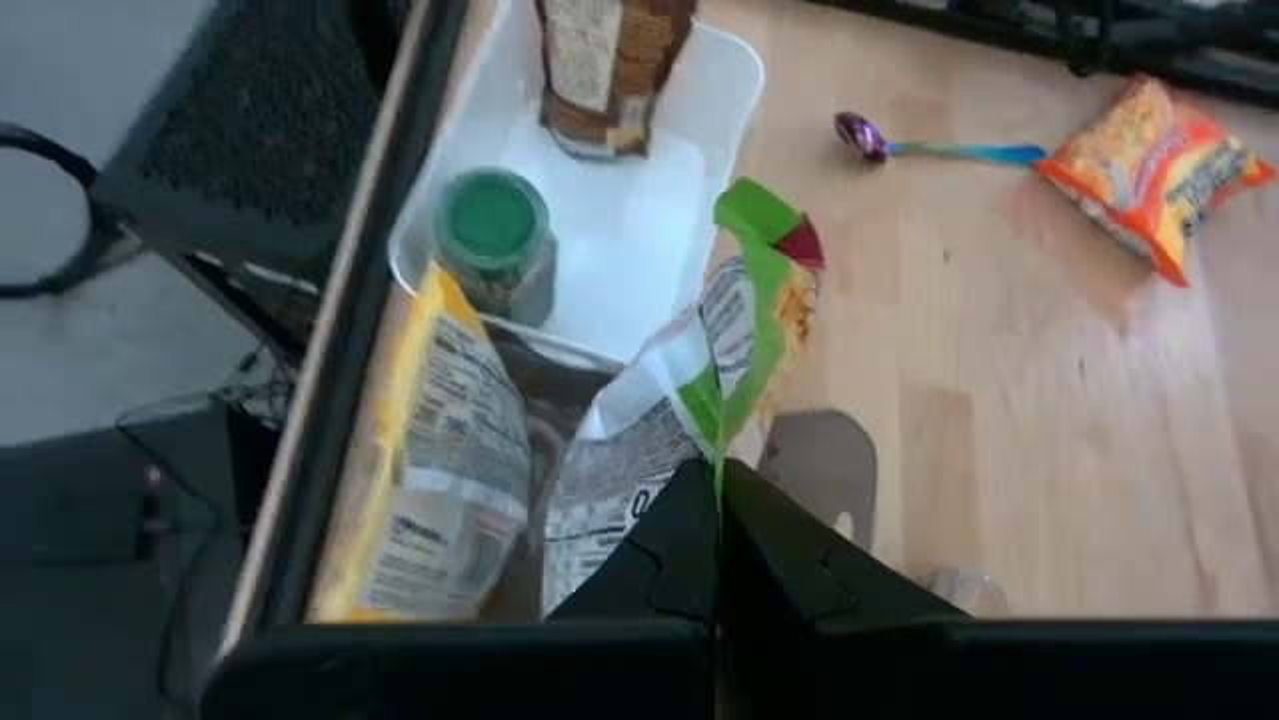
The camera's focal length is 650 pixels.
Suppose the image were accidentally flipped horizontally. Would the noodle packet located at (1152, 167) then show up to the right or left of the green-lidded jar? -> left
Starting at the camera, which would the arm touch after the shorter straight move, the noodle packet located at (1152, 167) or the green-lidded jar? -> the green-lidded jar
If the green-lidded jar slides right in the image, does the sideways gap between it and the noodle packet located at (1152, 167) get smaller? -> yes
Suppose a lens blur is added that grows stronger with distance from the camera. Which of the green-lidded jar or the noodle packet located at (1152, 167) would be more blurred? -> the noodle packet
